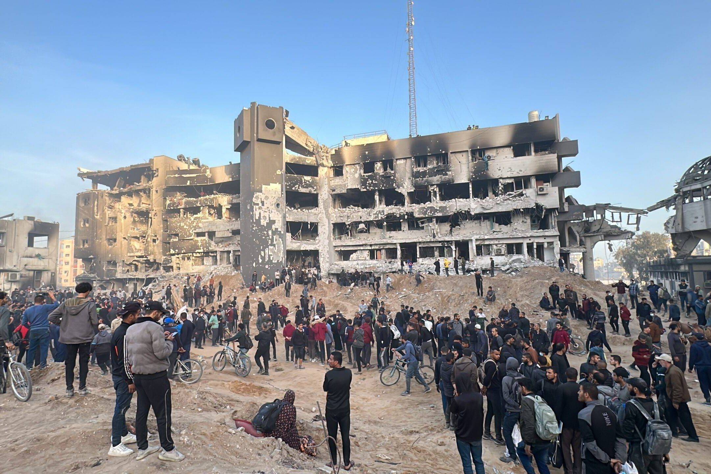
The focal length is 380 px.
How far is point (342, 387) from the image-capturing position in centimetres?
622

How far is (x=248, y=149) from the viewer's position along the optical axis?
133 ft

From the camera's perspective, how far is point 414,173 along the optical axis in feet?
134

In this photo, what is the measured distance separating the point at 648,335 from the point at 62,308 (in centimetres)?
1378

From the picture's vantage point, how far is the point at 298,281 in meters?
32.9

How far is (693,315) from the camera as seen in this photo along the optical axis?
19109 millimetres

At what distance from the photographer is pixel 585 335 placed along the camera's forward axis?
59.7 feet

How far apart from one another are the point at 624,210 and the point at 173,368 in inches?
1535

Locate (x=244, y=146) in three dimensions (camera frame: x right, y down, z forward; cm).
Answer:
(-1213, -988, 4112)

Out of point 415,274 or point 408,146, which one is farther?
point 408,146

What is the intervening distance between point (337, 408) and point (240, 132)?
3919cm

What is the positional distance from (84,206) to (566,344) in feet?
216

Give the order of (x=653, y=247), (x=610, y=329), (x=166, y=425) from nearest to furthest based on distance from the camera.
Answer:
1. (x=166, y=425)
2. (x=610, y=329)
3. (x=653, y=247)

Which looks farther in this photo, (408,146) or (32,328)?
(408,146)

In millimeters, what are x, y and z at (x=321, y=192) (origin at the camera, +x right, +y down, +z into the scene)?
(-3935, -5227, 44062)

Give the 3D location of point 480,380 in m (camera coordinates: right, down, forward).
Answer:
(2.90, 3.31, 8.70)

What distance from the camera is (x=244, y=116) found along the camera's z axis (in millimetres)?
39938

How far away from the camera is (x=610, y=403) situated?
6.02 metres

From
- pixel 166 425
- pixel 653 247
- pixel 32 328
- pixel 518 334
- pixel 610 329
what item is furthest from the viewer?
pixel 653 247

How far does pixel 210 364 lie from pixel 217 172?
3875 cm

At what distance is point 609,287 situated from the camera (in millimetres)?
28734

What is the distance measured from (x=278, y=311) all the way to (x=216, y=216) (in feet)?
105
